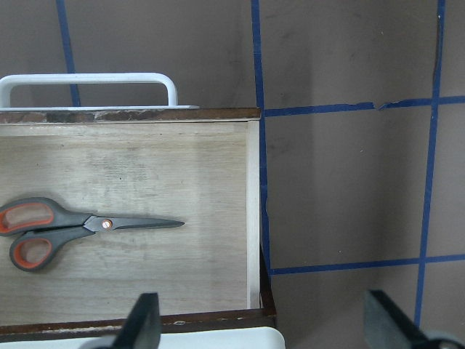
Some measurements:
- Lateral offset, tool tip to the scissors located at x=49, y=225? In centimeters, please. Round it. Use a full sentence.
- The left/right gap between the gripper fingers and the scissors located at x=49, y=225 measures 21cm left.
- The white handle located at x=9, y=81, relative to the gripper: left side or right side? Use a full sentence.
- To line up with the white handle located at x=9, y=81, the gripper must shift left.
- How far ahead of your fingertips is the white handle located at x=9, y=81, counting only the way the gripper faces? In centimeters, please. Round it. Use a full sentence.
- Moving straight along its axis, the tool tip reaches the level of the white handle located at x=9, y=81 after 16cm.
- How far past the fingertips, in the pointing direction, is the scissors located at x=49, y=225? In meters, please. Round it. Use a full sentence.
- Ignoring sideways offset, the scissors located at x=49, y=225 is ahead of the fingertips along the approach axis by 0.19m.
